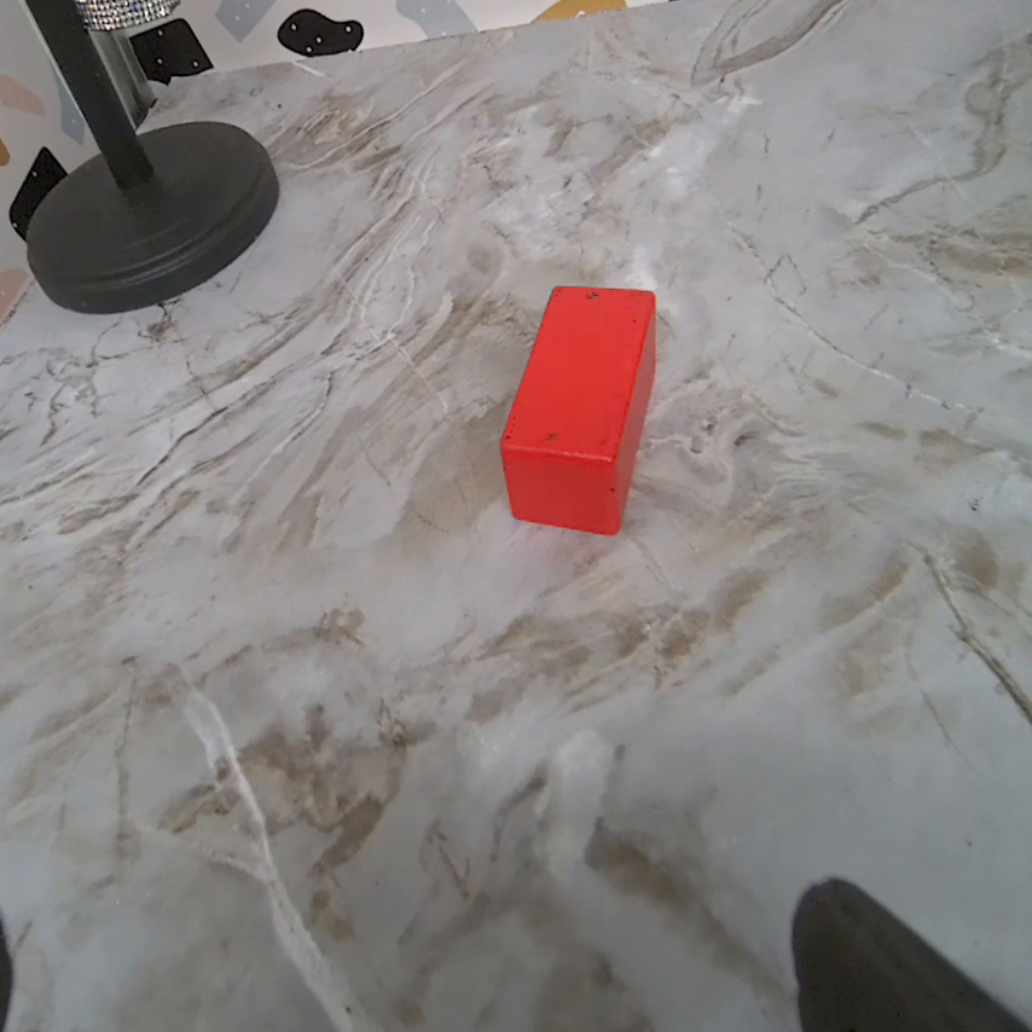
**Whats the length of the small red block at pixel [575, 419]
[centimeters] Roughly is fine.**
6 centimeters

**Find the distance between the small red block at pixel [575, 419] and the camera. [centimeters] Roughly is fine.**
20 centimeters

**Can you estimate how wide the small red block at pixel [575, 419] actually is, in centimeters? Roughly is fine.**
3 centimeters

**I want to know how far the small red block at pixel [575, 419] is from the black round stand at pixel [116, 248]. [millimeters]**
209 millimeters

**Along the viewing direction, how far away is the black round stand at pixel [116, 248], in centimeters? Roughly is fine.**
32 centimeters

